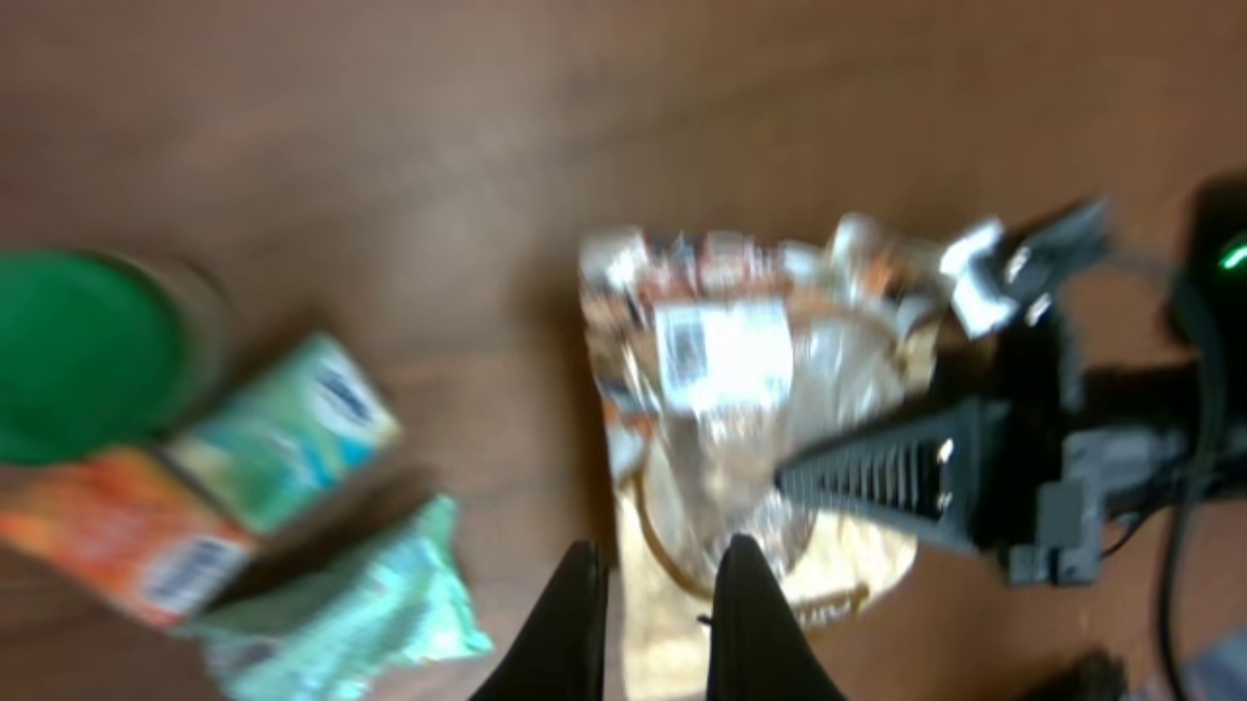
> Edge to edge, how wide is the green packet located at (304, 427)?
About 3 inches.
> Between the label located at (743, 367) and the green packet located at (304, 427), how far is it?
About 7 inches.
